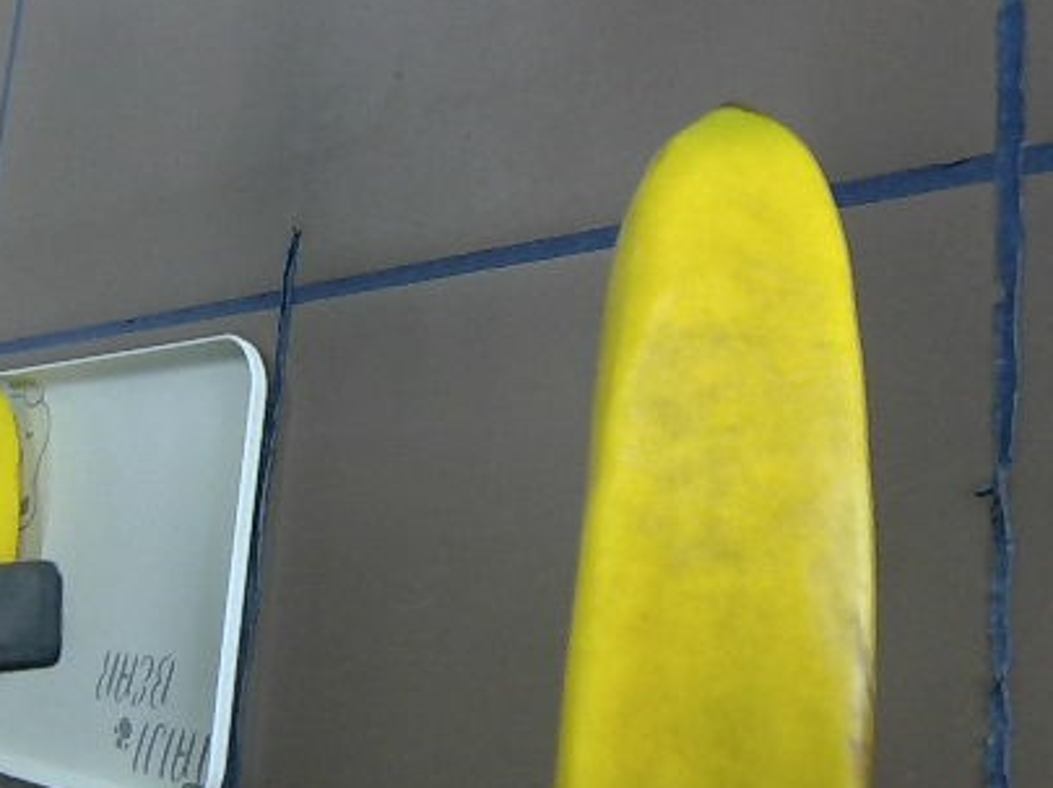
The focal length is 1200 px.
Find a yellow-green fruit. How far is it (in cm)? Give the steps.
Position in the image: (716, 716)
Opposite edges: (577, 583), (871, 595)
Span in pixels = sqrt((871 - 577)^2 + (595 - 583)^2) = 294 px
Real span ≈ 3.5 cm
Distance = focal length * real span / span in pixels = 1200 * 3.5 / 294 = 14.3 cm
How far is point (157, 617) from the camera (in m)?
0.69
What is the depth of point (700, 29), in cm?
50.2
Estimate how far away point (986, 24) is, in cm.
42.0
